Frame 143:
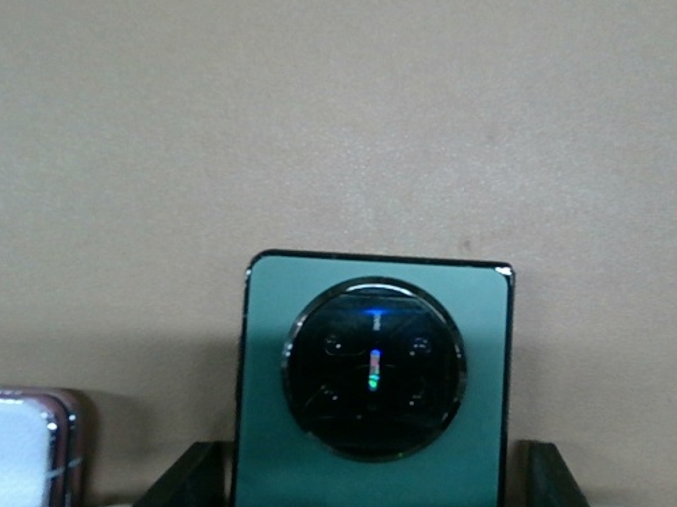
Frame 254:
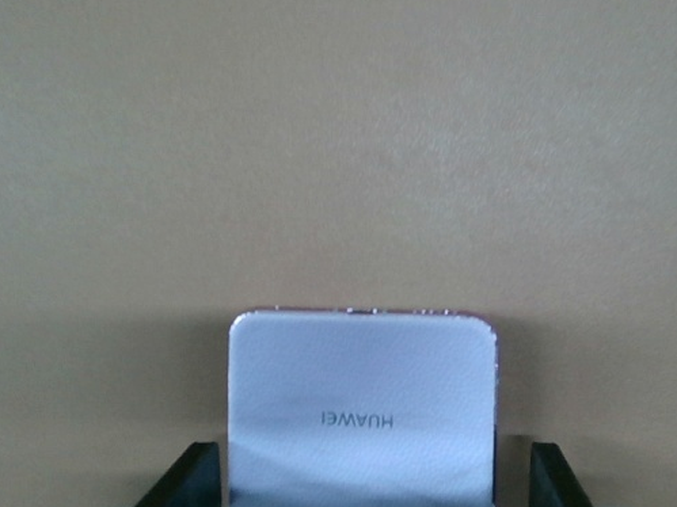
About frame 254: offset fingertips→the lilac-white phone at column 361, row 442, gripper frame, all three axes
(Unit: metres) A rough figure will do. left by 0.00, then up by 0.01, then back by 0.02
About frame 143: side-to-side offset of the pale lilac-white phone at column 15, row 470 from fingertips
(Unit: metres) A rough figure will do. left by 0.08
